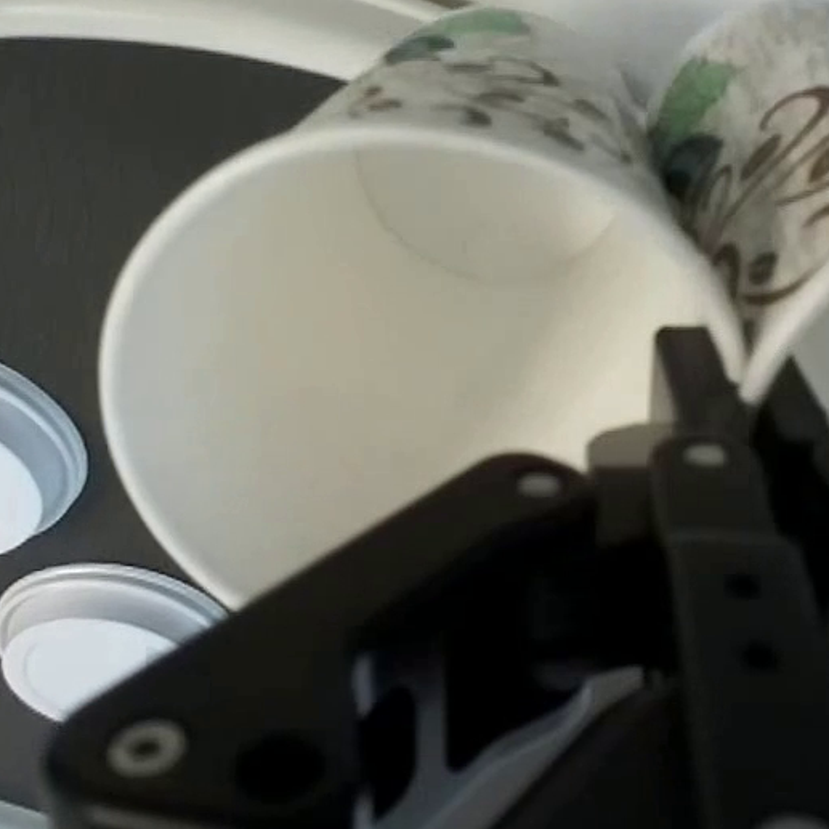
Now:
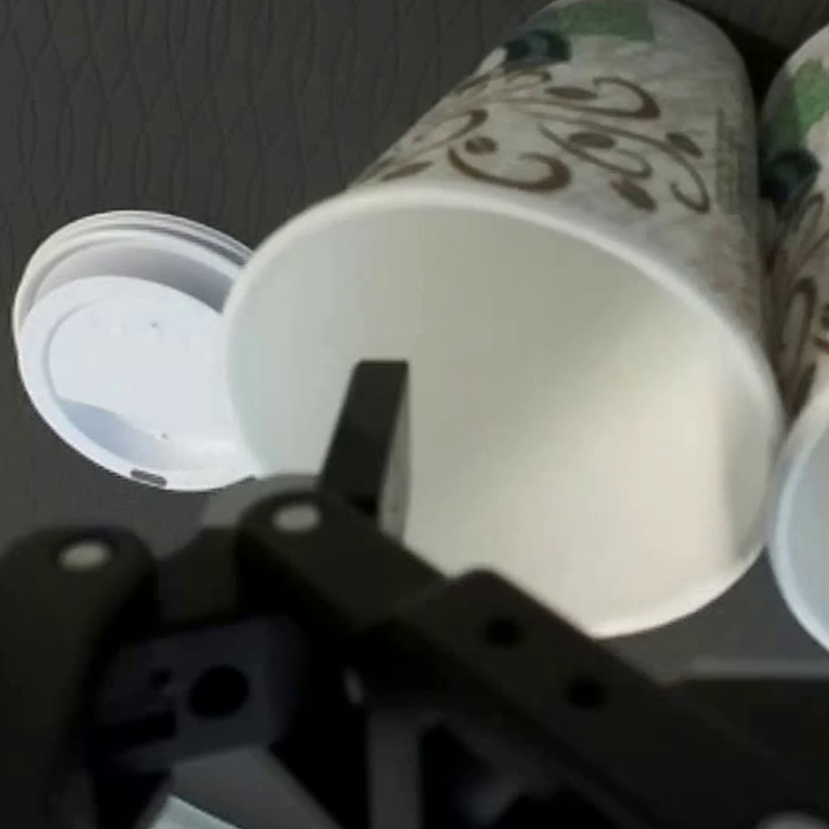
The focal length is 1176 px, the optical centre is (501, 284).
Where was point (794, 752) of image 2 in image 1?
on the gripper
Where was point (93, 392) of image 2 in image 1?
out of view
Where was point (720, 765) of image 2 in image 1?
on the gripper
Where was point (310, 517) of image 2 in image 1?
on the gripper
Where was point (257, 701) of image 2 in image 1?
on the gripper
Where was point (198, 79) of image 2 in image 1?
out of view
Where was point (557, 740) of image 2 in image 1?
on the gripper
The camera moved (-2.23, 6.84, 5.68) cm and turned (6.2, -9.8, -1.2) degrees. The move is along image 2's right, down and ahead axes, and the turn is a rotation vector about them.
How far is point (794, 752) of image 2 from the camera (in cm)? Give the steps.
Same point in image 1: it moves with the camera, so can't triangulate
Depth by eye ≈ 8.7 cm
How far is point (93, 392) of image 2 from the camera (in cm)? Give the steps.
Same point in image 1: out of view, so can't triangulate
Depth by eye ≈ 32.0 cm
